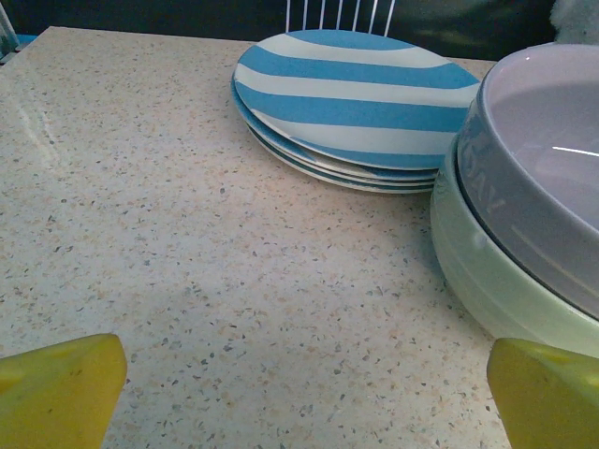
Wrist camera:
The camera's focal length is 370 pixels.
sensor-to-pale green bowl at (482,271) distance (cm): 14.8
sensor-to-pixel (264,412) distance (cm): 15.7
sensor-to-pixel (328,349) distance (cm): 17.8
